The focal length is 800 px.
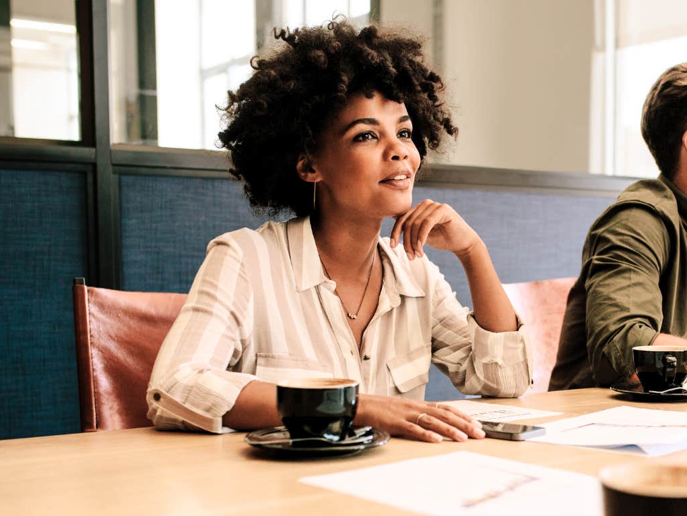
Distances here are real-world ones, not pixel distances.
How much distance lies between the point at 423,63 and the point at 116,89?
974 mm

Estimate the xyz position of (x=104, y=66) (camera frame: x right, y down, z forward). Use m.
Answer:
(-0.61, -0.49, 2.06)

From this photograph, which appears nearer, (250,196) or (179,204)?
(250,196)

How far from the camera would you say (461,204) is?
2712 mm

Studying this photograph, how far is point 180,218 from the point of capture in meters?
2.19

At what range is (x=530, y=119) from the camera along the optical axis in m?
3.36

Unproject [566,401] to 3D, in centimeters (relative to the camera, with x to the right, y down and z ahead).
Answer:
(37, 24, 130)

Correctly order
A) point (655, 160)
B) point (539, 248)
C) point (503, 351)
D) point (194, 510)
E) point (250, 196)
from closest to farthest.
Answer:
point (194, 510), point (503, 351), point (250, 196), point (655, 160), point (539, 248)

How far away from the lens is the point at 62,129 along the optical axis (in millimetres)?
2140

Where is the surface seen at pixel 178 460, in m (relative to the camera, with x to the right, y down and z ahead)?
(-0.18, 0.23, 0.90)

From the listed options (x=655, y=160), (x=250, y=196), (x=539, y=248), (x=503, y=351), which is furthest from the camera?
(x=539, y=248)

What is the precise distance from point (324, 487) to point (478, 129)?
2.66 meters

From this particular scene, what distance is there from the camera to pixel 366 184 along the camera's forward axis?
4.96ft

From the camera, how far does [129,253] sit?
83.4 inches

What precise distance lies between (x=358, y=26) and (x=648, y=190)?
81 cm

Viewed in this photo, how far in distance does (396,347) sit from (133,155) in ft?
3.27

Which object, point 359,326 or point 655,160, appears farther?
point 655,160

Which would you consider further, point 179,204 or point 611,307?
point 179,204

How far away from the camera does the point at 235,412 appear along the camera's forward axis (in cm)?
109

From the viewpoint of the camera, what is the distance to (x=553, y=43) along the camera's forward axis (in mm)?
3401

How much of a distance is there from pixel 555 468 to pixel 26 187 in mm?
1580

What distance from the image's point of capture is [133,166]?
2.12 m

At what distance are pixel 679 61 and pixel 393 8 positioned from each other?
1.55 metres
